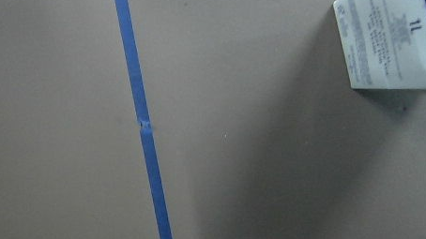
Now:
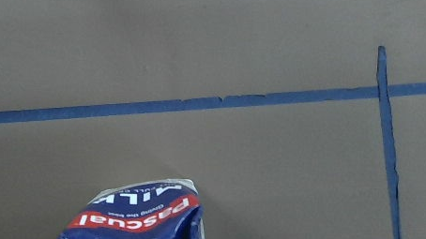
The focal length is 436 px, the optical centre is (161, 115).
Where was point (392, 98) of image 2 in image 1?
out of view
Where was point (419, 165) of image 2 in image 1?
out of view
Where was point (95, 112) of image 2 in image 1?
out of view
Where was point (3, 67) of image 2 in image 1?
out of view
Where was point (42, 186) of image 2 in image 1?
[273, 2]
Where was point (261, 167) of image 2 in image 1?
out of view
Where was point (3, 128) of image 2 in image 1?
out of view
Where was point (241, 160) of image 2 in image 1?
out of view
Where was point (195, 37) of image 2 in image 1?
out of view
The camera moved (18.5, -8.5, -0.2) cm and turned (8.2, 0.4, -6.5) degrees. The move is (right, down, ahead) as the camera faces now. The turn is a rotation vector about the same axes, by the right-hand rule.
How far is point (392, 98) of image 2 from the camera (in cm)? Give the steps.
In image 1: out of view, so can't triangulate
Estimated depth: about 35.3 cm
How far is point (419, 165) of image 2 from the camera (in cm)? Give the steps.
In image 1: out of view, so can't triangulate
Estimated depth: about 35.0 cm
